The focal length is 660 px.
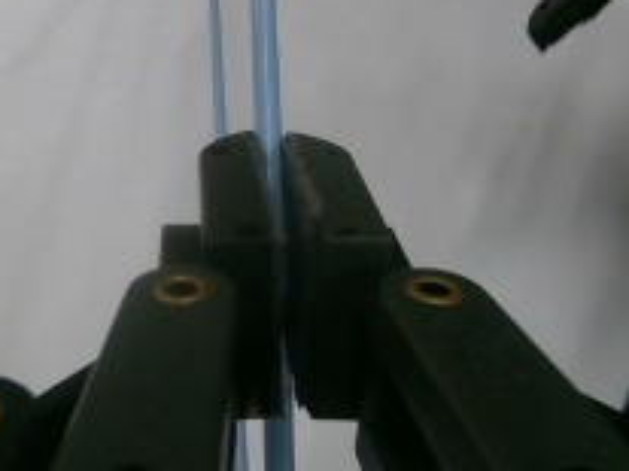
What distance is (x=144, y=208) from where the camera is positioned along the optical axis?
0.297 metres

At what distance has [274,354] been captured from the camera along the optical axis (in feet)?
0.300

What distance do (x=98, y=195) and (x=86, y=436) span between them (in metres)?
0.254

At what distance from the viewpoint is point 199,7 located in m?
0.371

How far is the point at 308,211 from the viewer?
0.093 m

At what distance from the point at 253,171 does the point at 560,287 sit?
0.849 ft

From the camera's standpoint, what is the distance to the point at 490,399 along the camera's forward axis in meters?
0.064

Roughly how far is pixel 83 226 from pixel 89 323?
0.047 m

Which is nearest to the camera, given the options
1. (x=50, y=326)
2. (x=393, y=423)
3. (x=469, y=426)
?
(x=469, y=426)

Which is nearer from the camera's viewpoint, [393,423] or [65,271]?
[393,423]

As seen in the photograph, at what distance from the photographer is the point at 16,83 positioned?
31.5 centimetres

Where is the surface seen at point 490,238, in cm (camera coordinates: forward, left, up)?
(33.6, -8.5, -0.2)

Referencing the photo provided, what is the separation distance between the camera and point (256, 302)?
0.293ft

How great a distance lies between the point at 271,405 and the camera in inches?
3.65

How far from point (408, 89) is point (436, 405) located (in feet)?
1.068

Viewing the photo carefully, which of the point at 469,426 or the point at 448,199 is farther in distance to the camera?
the point at 448,199

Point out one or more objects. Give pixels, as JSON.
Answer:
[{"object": "blue wire", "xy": [265, 71]}]

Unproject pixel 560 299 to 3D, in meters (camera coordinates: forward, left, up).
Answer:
(0.327, -0.114, -0.030)
